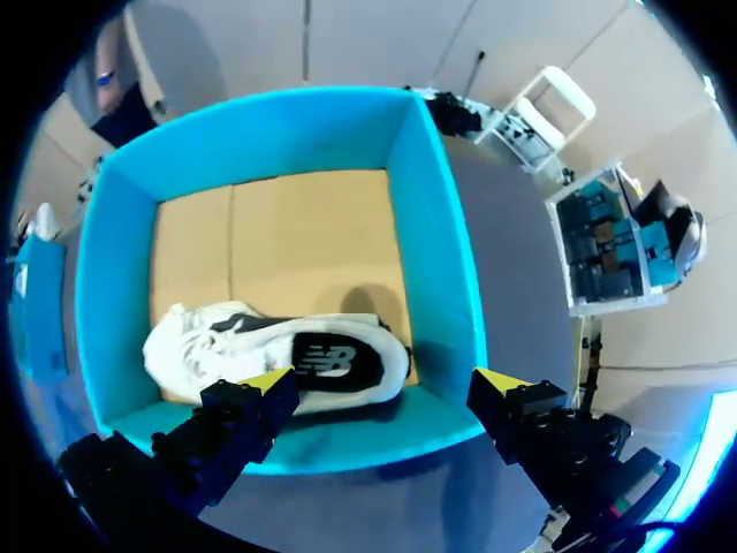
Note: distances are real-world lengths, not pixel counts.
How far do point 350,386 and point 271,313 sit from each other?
12.8cm

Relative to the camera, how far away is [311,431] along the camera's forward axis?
0.168 m

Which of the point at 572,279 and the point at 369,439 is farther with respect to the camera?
the point at 572,279

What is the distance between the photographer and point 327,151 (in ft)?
0.820

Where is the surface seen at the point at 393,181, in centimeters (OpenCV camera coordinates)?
(1.1, -12.8, 28.6)

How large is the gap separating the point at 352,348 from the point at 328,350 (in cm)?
2.3

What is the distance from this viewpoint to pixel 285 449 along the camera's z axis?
135 millimetres

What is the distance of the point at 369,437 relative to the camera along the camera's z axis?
0.512ft

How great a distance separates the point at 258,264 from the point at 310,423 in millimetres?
184

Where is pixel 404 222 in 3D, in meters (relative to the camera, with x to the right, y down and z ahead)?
(0.023, -0.068, 0.267)

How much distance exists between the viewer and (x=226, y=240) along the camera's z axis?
0.251m

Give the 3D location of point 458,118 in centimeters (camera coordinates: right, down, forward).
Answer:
(48.4, -107.8, 126.5)

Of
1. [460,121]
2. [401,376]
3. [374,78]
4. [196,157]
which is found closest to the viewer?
[401,376]

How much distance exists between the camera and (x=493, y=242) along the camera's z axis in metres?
0.333

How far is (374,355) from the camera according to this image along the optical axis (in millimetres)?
210

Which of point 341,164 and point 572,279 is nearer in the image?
point 341,164

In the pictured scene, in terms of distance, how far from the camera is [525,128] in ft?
4.894

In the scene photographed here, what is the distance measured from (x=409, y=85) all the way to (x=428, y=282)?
5.446 feet

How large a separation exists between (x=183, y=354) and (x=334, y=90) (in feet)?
0.883

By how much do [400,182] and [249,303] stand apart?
224 mm

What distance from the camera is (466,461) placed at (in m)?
0.272

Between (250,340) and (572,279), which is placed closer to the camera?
(250,340)

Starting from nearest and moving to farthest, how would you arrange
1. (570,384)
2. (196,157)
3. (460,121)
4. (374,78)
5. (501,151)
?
(196,157) < (570,384) < (374,78) < (460,121) < (501,151)
